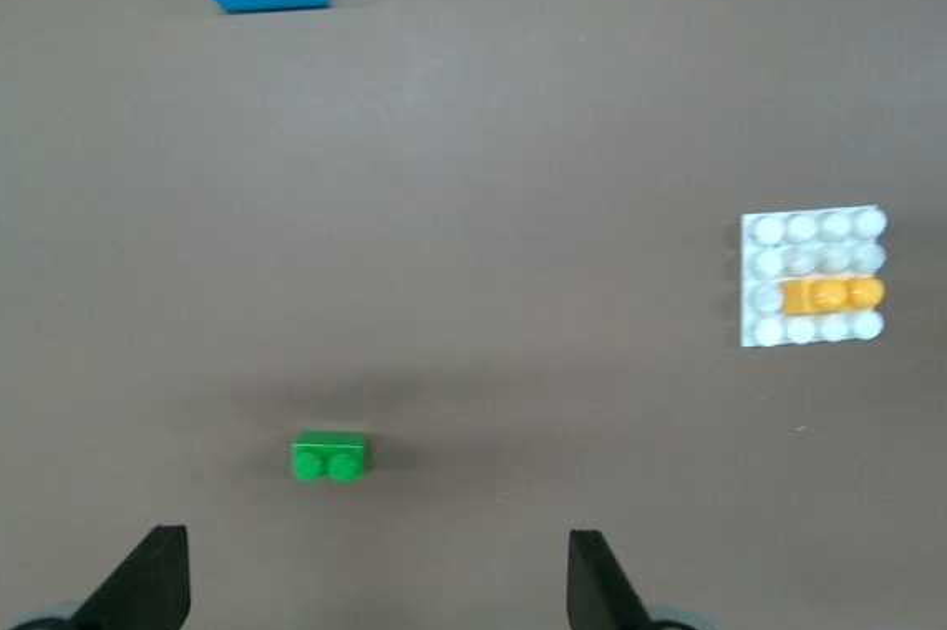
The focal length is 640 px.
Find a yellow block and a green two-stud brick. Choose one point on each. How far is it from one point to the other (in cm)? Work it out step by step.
Yellow block: at (816, 294), depth ≈ 56.7 cm
Green two-stud brick: at (334, 455), depth ≈ 57.3 cm
Gap in the image plane ≈ 45.3 cm
Depth gap = 57.3 - 56.7 = 0.6 cm
Total distance = √(gap in the image plane² + depth gap²) = √(45.3² + 0.6²) = 45.3 cm
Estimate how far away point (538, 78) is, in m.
0.578
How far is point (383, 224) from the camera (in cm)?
59.1
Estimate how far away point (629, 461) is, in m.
0.629
